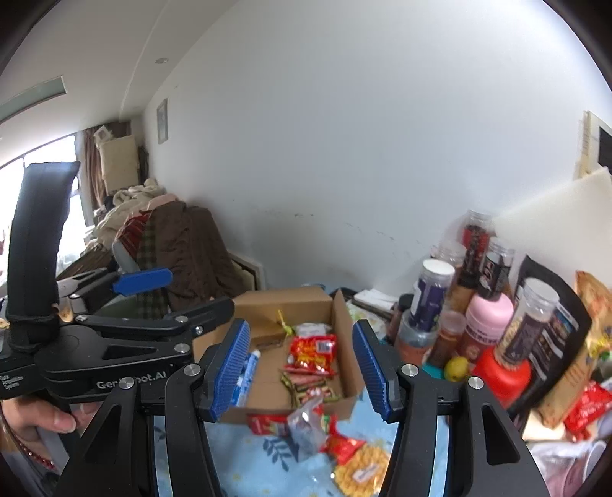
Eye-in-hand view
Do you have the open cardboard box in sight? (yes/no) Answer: yes
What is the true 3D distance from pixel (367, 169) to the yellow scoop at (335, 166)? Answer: no yellow scoop visible
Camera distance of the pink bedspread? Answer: not in this picture
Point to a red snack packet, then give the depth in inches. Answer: (312, 351), 16.6 inches
